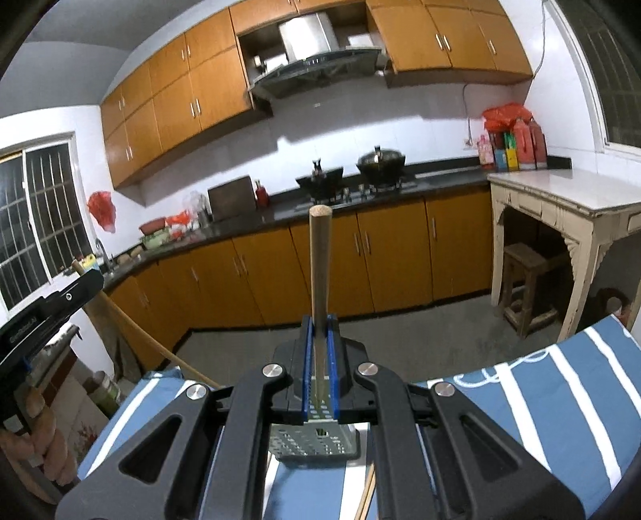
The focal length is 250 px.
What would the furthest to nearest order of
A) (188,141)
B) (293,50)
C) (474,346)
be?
(188,141)
(293,50)
(474,346)

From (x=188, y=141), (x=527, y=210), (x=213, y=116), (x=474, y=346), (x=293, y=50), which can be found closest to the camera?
(x=527, y=210)

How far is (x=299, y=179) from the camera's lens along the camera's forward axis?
1.502 meters

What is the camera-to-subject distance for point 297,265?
1.472 m

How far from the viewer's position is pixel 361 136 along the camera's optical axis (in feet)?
5.353

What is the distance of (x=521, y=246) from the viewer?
3.188 feet

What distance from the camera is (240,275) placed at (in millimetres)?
1559

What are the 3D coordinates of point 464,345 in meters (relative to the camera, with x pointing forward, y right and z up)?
(1.094, 0.767, -0.452)

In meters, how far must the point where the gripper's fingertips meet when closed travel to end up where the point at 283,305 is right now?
1.528

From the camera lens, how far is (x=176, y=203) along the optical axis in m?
2.060

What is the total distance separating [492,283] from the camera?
132.1cm

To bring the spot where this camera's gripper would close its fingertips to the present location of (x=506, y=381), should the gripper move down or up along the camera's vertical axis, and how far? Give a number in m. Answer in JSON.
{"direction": "down", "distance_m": 0.171}

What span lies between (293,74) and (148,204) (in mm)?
1985

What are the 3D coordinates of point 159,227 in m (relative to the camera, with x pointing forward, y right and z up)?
(1.917, -1.479, 0.298)

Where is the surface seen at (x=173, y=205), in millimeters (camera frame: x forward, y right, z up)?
(2075, -1431, 528)

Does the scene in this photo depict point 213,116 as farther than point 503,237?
Yes

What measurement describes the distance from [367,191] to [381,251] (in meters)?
0.360

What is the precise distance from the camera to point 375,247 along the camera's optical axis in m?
1.355

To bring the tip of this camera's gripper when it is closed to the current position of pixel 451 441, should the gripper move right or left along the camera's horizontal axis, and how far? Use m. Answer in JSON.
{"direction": "right", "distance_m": 0.032}

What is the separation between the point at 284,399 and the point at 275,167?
1935 mm

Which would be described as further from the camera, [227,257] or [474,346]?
[227,257]

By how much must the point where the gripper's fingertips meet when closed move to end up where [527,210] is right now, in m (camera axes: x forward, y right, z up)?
(0.621, 0.865, 0.243)

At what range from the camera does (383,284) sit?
4.733 ft

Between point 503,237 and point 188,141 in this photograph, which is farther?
point 188,141

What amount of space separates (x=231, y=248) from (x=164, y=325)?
2.918 ft

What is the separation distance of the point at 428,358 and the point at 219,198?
1.918 meters

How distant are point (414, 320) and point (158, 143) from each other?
89.15 inches
